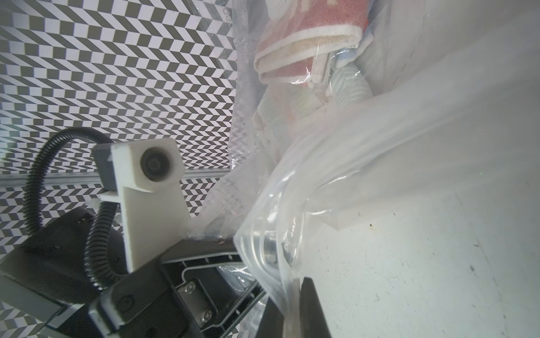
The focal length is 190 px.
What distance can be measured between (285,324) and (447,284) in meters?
0.13

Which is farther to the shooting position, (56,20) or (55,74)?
(55,74)

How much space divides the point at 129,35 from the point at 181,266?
17.84 inches

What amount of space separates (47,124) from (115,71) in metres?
0.26

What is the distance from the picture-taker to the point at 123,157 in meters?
0.11

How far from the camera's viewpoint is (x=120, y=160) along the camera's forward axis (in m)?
0.11

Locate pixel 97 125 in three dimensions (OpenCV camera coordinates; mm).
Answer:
(-493, -120, 536)

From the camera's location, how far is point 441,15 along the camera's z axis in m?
0.12

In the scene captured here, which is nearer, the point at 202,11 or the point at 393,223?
the point at 393,223

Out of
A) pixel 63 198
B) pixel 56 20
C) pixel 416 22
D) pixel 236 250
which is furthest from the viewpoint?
pixel 63 198

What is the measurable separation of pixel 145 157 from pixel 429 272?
0.21 m

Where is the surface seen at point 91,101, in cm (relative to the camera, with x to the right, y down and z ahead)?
(-45.1, -16.2, 47.3)

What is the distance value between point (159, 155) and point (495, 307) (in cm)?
21.2

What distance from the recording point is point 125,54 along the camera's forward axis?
0.40 meters

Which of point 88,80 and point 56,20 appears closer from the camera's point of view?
point 56,20

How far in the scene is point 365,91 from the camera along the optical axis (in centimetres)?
17.3

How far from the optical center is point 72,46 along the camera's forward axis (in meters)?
0.37

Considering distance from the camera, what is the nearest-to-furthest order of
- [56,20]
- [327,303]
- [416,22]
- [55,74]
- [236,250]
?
1. [236,250]
2. [416,22]
3. [327,303]
4. [56,20]
5. [55,74]

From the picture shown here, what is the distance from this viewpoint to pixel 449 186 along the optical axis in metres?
0.13

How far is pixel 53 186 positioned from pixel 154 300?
834 millimetres

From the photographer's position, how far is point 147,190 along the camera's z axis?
0.11 meters

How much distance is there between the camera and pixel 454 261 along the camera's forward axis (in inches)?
4.85

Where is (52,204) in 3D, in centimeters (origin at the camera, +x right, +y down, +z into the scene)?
(-73.3, 10.4, 63.2)
